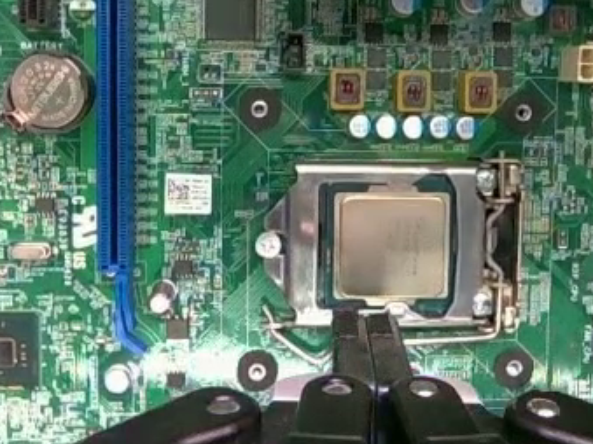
**Question:** If someone accidentally deleted half the image and the cpu survived, which half went, right or left?
a: right
b: left
**Answer:** b: left

**Question:** If I exchange the positions of the cpu and the coin battery seen at (x=48, y=88), which way does the cpu travel in this photo, right or left?
a: right
b: left
**Answer:** b: left

**Question:** Which of the coin battery seen at (x=48, y=88) or the cpu has the larger y coordinate if y increases downward in the image?
a: the cpu
b: the coin battery
**Answer:** a: the cpu

**Question:** Suppose the image is cut down the middle and the two halves trade places. Would the coin battery seen at (x=48, y=88) then sit in the left-hand half?
a: no
b: yes
**Answer:** a: no

